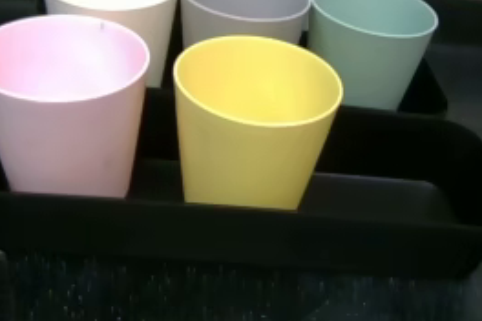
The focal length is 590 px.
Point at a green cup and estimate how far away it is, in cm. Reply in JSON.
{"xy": [371, 6], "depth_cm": 40.0}
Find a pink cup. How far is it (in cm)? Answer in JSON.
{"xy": [59, 64], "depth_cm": 29.1}
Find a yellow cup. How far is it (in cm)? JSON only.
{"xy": [258, 99], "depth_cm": 30.5}
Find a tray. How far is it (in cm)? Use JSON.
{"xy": [424, 199], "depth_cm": 35.1}
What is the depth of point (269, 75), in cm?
30.1
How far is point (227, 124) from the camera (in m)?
0.24
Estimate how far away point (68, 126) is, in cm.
24.1
